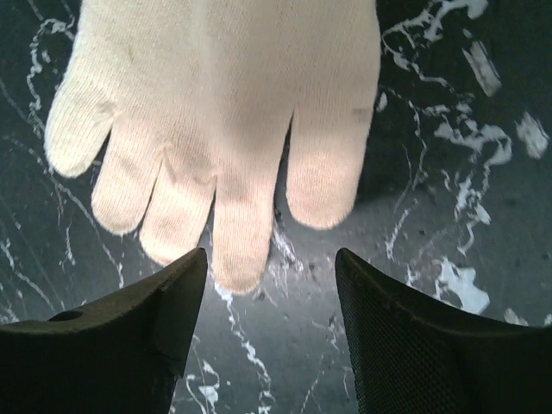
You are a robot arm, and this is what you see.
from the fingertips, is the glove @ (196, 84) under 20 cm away Yes
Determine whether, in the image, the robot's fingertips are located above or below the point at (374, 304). Above
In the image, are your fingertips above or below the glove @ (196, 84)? Below
